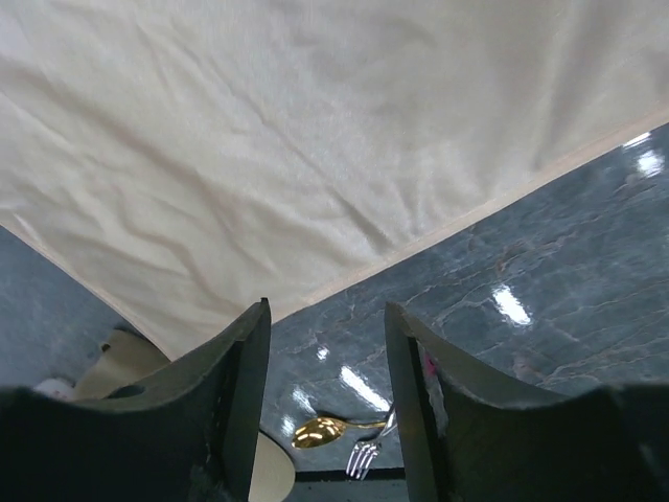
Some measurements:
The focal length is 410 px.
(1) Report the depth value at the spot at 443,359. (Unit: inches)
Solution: It's roughly 3.6 inches from the lens.
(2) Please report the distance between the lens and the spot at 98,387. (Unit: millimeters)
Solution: Close to 366 millimeters.
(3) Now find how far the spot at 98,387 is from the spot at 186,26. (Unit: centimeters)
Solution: I'd say 32.6 centimeters.
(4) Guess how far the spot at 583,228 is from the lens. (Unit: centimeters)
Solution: It's roughly 18.1 centimeters from the lens.
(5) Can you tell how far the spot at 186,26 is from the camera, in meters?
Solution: Roughly 0.177 meters from the viewpoint.
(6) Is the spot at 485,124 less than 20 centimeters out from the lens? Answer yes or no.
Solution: yes
